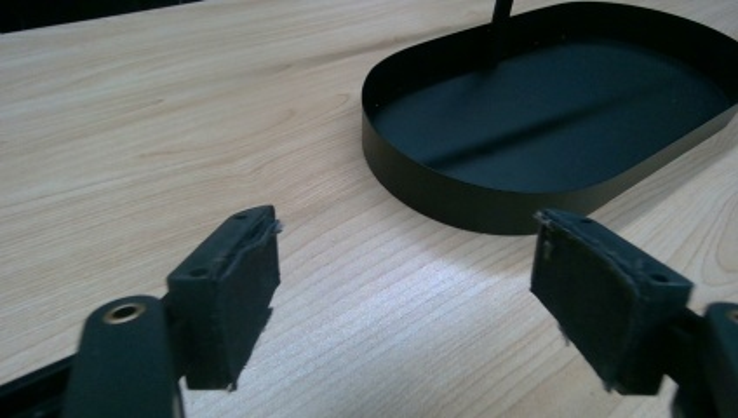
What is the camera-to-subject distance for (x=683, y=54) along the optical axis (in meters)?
0.31

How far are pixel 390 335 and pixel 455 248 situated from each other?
54mm

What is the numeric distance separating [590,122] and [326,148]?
177mm

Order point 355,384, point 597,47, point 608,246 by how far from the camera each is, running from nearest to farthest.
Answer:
1. point 608,246
2. point 355,384
3. point 597,47

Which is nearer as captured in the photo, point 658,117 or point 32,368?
point 32,368

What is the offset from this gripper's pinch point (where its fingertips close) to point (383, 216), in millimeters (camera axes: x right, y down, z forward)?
(-2, -4, 79)

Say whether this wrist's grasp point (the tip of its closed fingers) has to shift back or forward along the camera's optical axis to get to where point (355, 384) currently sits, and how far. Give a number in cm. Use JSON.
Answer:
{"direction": "forward", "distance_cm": 2.5}

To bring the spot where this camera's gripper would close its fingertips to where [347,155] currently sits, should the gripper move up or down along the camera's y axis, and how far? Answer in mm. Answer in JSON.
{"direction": "up", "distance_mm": 39}

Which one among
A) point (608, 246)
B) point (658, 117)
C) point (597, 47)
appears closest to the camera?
point (608, 246)

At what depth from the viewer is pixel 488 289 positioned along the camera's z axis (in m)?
0.17

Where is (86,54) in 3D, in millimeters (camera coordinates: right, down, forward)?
(-223, -122, 296)

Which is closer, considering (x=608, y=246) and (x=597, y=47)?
(x=608, y=246)

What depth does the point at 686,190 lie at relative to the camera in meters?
0.21

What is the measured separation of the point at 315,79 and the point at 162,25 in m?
0.17

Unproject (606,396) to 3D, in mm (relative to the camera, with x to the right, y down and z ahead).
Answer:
(87, 68, 137)

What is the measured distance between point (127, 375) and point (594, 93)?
320 mm

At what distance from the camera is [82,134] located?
0.23 metres

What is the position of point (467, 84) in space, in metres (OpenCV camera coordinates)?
(0.072, -0.092, 0.278)

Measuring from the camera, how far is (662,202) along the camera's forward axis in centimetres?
20.4

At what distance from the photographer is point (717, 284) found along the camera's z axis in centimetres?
17.0

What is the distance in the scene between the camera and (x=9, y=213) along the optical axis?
18.7 cm

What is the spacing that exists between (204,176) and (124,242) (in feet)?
0.17

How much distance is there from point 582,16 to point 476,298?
29.7 centimetres

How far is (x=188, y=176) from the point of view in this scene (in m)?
0.21

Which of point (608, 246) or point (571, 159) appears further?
point (571, 159)

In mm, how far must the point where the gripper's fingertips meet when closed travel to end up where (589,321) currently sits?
53

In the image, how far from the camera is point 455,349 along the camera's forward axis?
0.15m
